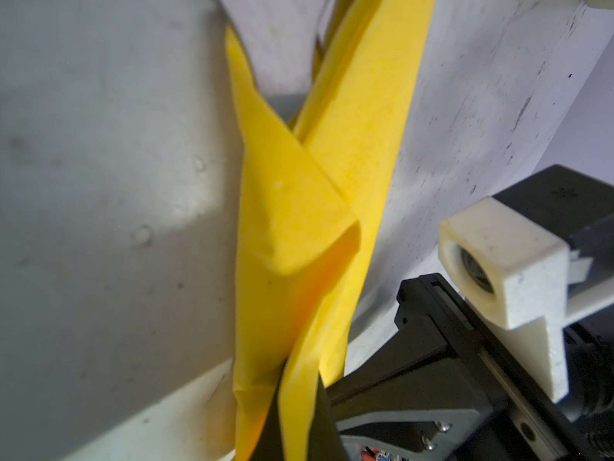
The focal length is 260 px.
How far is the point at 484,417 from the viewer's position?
11.3 cm

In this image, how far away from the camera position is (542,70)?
19.9 centimetres

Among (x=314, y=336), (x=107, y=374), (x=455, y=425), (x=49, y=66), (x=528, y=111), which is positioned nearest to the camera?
(x=49, y=66)

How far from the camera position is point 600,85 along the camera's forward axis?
43.1cm

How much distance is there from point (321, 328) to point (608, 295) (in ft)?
0.296

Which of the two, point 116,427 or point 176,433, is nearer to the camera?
point 116,427

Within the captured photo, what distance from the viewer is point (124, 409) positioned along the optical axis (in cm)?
6.8

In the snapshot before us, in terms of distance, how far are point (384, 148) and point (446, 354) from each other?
0.110 meters

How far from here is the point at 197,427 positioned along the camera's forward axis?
0.098m

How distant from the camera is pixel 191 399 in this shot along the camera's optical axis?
0.087 m

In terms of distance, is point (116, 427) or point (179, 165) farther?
point (116, 427)

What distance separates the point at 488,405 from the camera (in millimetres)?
111

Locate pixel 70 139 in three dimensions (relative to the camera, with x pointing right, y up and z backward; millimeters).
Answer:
(-34, 12, -36)

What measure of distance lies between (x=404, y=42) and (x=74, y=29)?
62mm

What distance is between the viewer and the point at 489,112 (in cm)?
16.0

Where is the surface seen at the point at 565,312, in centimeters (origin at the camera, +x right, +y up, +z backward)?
(8.4, -2.5, -8.6)

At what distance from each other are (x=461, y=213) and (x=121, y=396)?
117 millimetres
